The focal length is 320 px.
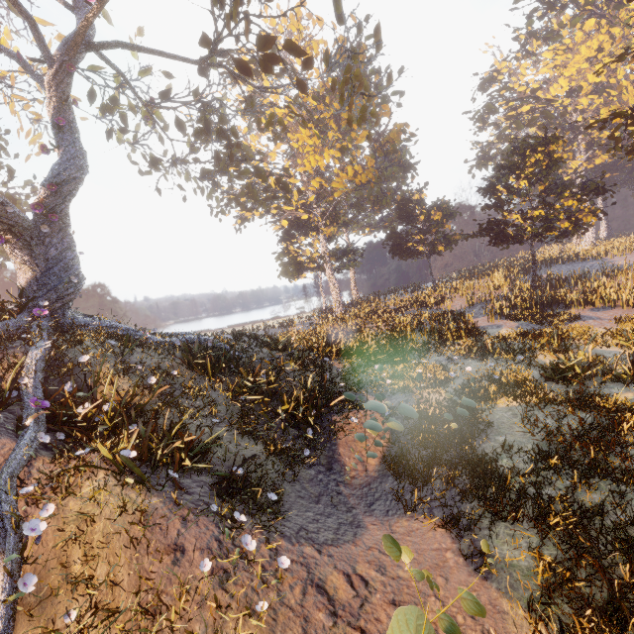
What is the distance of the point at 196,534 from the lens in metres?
5.15

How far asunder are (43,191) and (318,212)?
2811cm

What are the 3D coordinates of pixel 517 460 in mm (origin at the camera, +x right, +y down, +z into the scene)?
(4996, 3565, 7895)

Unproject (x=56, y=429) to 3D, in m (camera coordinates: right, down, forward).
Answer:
(-5.67, 2.45, 6.91)

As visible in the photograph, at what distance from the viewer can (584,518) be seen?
240 inches

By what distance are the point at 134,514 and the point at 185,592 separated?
1.45 meters

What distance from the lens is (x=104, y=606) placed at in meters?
4.32

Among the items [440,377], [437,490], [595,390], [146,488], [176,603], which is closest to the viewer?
[176,603]

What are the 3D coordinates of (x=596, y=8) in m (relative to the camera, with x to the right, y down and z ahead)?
(33.99, -37.48, 38.50)

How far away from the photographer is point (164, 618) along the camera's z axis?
157 inches

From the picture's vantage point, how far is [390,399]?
40.4 ft

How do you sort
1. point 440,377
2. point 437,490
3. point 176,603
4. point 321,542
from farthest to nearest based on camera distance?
point 440,377 > point 437,490 > point 321,542 > point 176,603

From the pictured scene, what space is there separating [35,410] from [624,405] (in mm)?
14750

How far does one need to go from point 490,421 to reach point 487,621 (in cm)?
567

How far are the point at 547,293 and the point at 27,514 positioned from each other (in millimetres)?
28450

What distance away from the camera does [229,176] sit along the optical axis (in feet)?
95.1

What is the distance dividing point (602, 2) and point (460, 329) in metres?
49.3

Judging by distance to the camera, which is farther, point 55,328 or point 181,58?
point 181,58

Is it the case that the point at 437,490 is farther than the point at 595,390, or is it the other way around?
the point at 595,390

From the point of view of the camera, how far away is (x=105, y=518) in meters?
4.82

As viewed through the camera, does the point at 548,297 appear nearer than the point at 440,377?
No

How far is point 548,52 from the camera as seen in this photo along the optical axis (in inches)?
1777

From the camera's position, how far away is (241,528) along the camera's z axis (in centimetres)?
547
